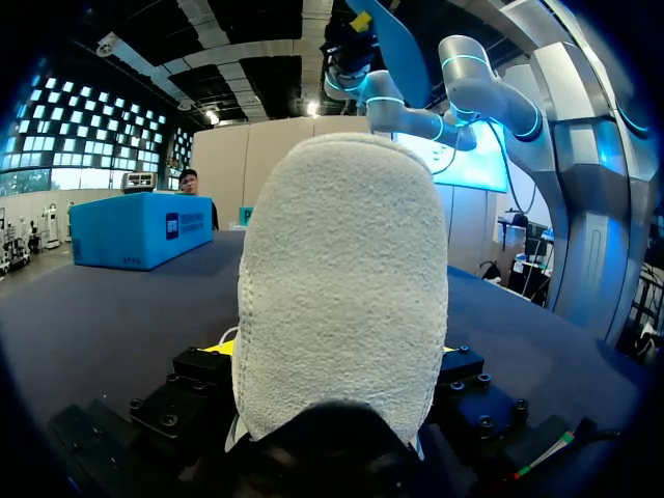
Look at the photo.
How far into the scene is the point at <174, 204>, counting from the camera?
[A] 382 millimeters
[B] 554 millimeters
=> [A] 382 millimeters
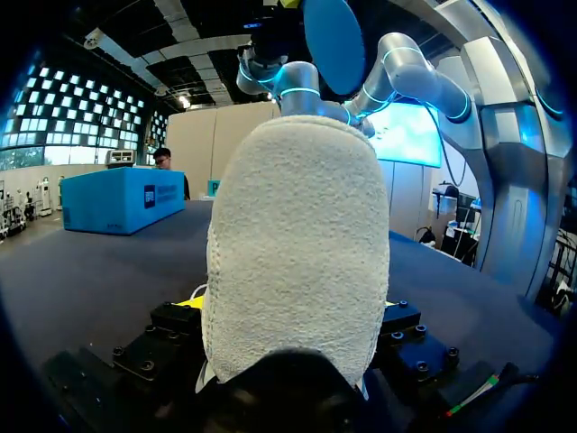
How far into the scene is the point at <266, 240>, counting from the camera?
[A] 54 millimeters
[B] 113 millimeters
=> [A] 54 millimeters
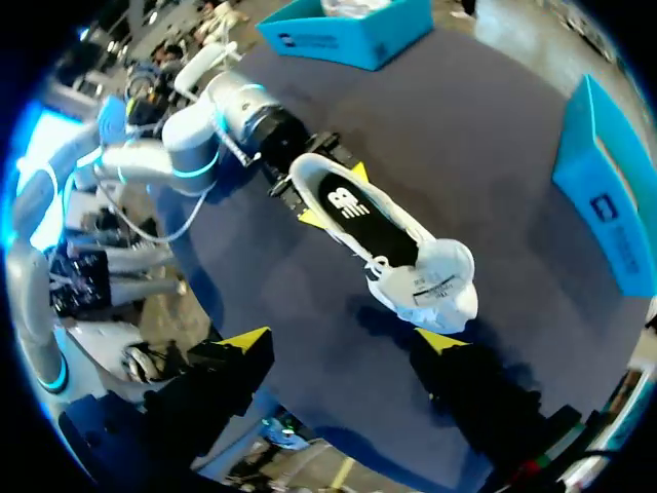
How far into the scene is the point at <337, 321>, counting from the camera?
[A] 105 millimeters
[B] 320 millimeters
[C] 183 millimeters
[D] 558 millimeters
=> [B] 320 millimeters
